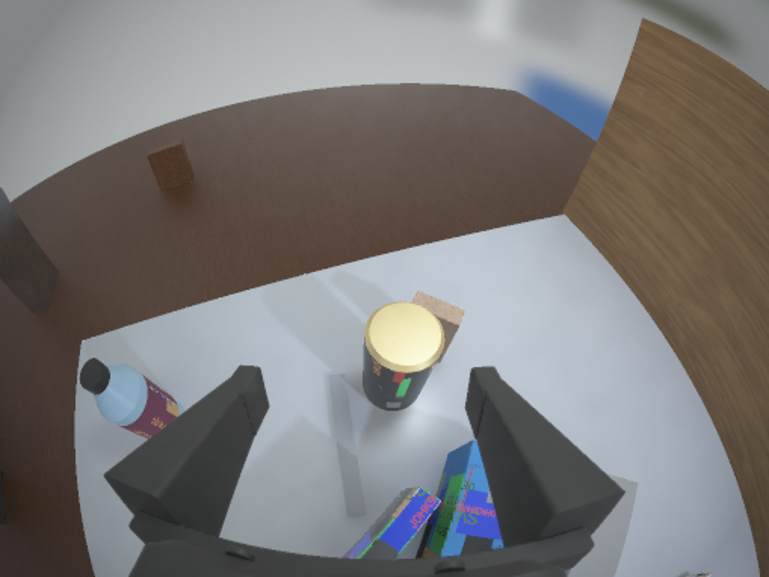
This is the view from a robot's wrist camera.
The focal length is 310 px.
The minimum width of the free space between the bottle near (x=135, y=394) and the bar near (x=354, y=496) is 17.9 centimetres.
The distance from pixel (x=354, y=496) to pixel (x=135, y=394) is 23.0 centimetres.
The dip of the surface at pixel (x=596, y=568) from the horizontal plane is 0°.
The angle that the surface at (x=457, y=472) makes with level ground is 90°.
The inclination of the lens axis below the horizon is 52°.
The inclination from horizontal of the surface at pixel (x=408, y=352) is 0°.
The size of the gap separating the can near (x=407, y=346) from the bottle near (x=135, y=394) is 21.7 centimetres.
